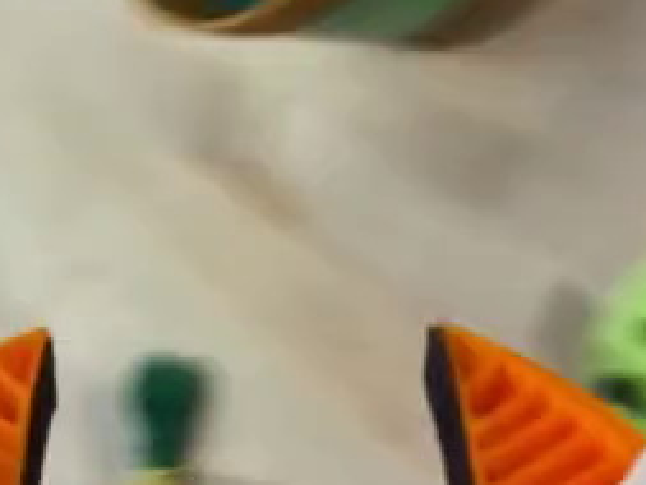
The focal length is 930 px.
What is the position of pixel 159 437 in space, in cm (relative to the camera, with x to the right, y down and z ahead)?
(-8.0, 9.6, 44.8)

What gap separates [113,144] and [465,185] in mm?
234

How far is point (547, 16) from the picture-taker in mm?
327

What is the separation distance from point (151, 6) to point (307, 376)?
172 mm

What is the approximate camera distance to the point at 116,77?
508 millimetres

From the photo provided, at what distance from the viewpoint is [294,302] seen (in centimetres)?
40.6

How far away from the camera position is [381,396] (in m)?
0.37

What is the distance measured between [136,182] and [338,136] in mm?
145

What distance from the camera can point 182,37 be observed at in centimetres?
46.8

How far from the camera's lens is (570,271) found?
1.043 ft

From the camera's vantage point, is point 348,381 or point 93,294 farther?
point 93,294

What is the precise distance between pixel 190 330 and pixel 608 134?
22.7 centimetres

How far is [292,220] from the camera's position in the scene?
40.9 cm

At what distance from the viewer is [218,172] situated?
0.45 meters

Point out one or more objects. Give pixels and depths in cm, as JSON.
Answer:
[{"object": "vegetable", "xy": [159, 468], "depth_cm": 44.6}]

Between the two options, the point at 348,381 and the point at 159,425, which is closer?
the point at 348,381

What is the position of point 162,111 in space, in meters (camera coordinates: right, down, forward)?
(-0.083, -0.067, 0.478)

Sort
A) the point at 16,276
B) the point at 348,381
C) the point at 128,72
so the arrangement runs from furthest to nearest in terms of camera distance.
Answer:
the point at 16,276
the point at 128,72
the point at 348,381
